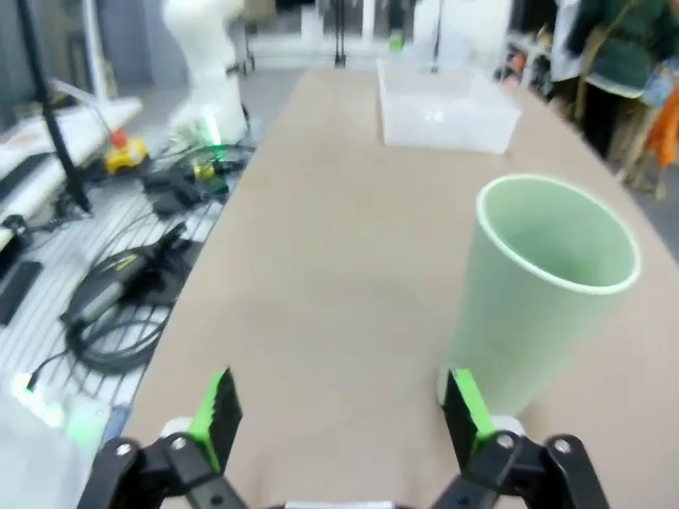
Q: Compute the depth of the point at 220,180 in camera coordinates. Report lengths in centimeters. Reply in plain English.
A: That's 73.2 cm.
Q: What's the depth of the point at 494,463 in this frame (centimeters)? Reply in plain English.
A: It's roughly 8.0 cm from the lens.
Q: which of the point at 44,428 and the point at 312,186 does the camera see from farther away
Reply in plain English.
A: the point at 312,186
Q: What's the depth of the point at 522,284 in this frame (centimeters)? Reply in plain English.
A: Estimated at 14.9 cm.
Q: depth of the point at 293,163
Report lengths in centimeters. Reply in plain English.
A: That's 51.7 cm.
